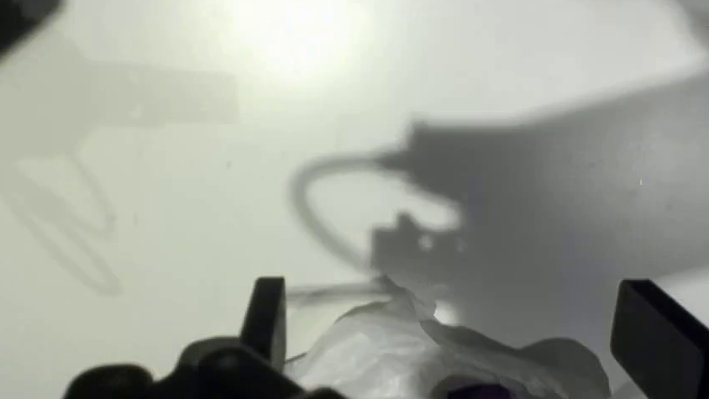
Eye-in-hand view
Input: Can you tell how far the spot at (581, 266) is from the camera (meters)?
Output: 0.446 m.
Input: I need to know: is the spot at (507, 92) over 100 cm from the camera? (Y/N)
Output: N.
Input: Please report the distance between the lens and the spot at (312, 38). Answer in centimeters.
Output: 42.0 cm.
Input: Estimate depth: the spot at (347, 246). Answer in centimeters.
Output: 44.9 cm.
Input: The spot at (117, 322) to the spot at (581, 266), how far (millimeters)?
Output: 350 mm.
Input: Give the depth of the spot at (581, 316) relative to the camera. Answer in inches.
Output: 17.9 in.
